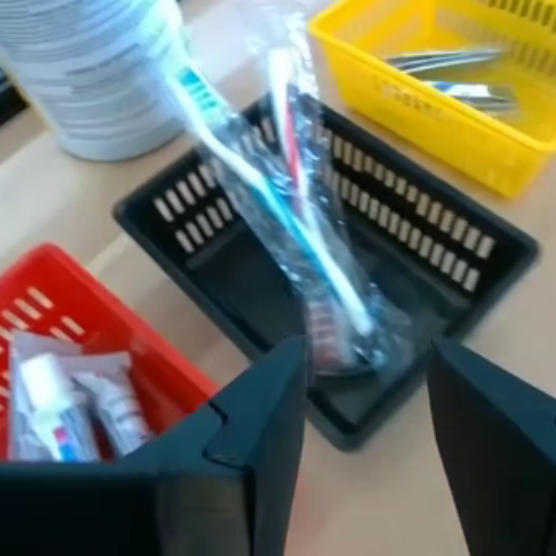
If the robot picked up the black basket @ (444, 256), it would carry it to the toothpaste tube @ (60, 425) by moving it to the left in the frame.
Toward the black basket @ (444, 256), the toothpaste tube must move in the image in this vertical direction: up.
